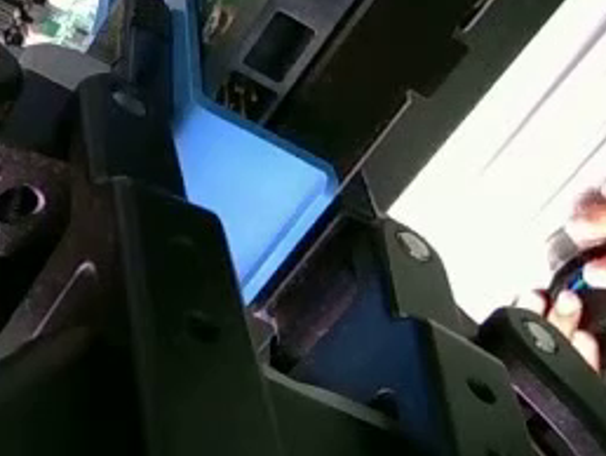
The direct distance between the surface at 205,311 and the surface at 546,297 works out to 17.1 in.
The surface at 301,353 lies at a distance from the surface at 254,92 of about 1.6 in.
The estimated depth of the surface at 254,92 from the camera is 5.6 in.
